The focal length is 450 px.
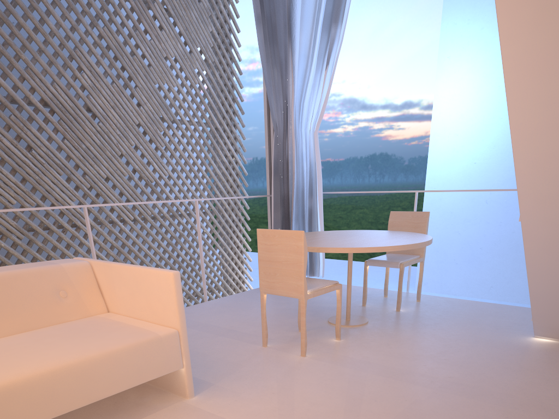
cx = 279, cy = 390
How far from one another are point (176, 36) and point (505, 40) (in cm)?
400

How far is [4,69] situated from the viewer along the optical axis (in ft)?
9.00

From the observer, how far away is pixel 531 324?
1795 millimetres

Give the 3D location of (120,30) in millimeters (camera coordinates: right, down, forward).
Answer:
(-1172, -2646, 3307)

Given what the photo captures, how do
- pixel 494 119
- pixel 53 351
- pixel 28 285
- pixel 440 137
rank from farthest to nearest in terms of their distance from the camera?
1. pixel 440 137
2. pixel 494 119
3. pixel 28 285
4. pixel 53 351

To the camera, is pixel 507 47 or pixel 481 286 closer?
pixel 507 47

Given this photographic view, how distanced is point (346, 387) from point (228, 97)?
13.8 ft

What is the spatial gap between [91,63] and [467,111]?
622 cm

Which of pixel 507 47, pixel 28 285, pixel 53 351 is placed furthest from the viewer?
pixel 28 285

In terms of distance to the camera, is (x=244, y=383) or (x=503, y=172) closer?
(x=244, y=383)

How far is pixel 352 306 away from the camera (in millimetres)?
2141

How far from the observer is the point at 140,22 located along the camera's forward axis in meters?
3.48

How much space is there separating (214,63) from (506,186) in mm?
5149

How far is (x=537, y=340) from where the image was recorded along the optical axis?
162 cm

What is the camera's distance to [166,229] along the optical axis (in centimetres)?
407

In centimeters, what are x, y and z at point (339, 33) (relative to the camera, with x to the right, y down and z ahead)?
(27, -162, 203)

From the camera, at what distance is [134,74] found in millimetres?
3479

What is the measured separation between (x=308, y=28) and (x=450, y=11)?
6.74 metres

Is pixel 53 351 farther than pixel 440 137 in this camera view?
No

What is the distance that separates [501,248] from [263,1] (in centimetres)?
668

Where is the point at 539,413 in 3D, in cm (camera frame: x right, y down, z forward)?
(65, 6, 112)

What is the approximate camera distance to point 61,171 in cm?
316

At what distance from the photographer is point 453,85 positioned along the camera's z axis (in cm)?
713
